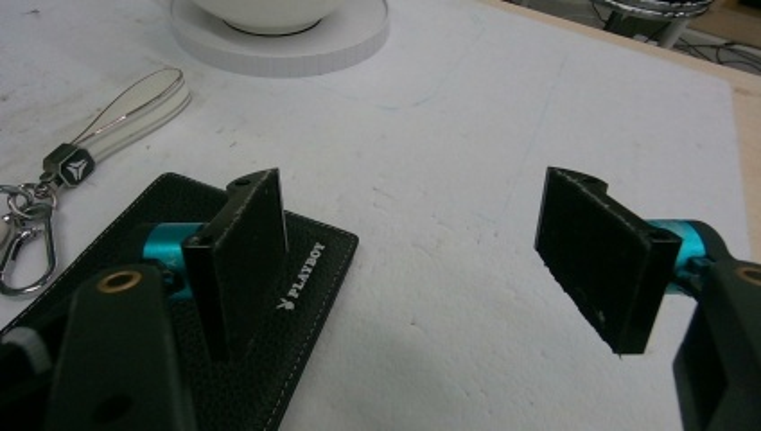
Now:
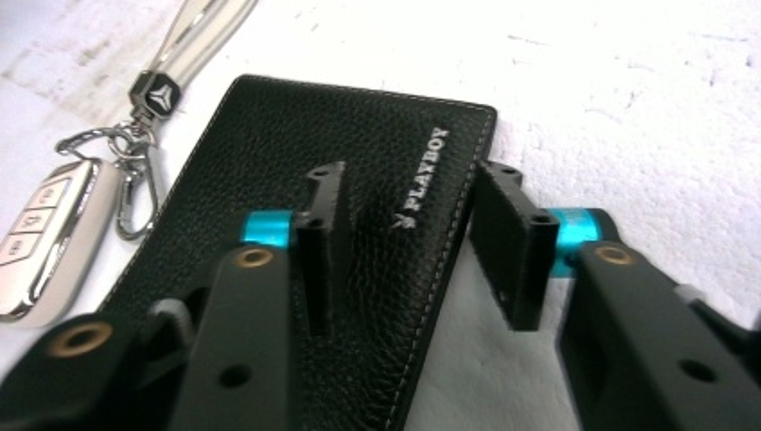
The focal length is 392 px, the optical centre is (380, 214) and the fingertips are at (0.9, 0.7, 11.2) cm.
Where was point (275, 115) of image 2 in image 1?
[194, 211]
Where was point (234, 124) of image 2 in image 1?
[156, 210]
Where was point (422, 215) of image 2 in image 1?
[299, 301]
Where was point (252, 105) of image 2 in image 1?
[175, 198]
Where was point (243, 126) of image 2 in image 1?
[164, 213]
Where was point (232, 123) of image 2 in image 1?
[154, 209]
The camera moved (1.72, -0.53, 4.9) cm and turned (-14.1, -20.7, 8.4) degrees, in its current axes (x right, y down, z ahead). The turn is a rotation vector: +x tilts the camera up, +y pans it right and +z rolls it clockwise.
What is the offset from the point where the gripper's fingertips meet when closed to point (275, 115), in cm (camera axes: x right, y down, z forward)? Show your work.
In image 1: (194, 211)
Lens distortion: small
With the camera's turn undone = (194, 211) rotated by (14.1, 20.7, -8.4) degrees = (340, 132)
Disparity in x = 340 − 275 = 65 px
Pixels from centre = 340 − 380 = -40 px
Depth = (focal length × move right − pixels from centre × move ahead) ÷ disparity = (392 × 1.72 − (-40) × 4.9) ÷ 65 = (674.24 − (-196)) ÷ 65 = 870.24 ÷ 65 = 13.4 cm
Right of the camera = (x − centre x) × depth ÷ focal length = (275 − 380) × 13.4 ÷ 392 = -3.6 cm
Down from the camera = (y − centre y) × depth ÷ focal length = (115 − 214) × 13.4 ÷ 392 = -3.4 cm
Offset = (right, down, depth) − fingertips = (-3.6, -3.4, 13.4) − (0.9, 0.7, 11.2) = (-4.5, -4.1, 2.2) cm
Between the fingers? no
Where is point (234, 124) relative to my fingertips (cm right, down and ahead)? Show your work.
In image 1: (156, 210)
Lens distortion: small
With the camera's turn undone = (156, 210) rotated by (14.1, 20.7, -8.4) degrees = (310, 137)
Disparity in x = 310 − 234 = 76 px
Pixels from centre = 310 − 380 = -70 px
Depth = (focal length × move right − pixels from centre × move ahead) ÷ disparity = (392 × 1.72 − (-70) × 4.9) ÷ 76 = (674.24 − (-343)) ÷ 76 = 1017.24 ÷ 76 = 13.4 cm
Right of the camera = (x − centre x) × depth ÷ focal length = (234 − 380) × 13.4 ÷ 392 = -5.0 cm
Down from the camera = (y − centre y) × depth ÷ focal length = (124 − 214) × 13.4 ÷ 392 = -3.1 cm
Offset = (right, down, depth) − fingertips = (-5.0, -3.1, 13.4) − (0.9, 0.7, 11.2) = (-5.9, -3.8, 2.2) cm
Between the fingers? no
